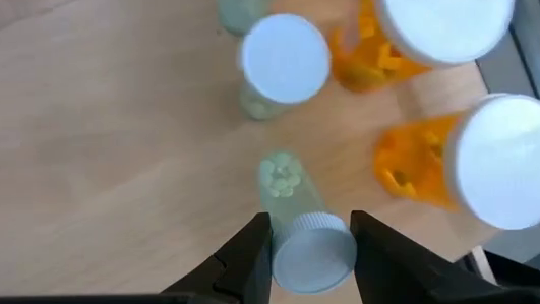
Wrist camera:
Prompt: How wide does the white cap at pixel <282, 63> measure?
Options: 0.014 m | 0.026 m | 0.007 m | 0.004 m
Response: 0.026 m

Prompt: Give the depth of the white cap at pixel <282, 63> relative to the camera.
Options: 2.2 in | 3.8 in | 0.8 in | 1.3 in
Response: 3.8 in

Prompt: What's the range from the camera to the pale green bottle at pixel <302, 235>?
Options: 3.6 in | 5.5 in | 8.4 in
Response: 3.6 in

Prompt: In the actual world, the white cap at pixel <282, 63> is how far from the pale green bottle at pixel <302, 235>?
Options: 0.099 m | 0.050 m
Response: 0.050 m

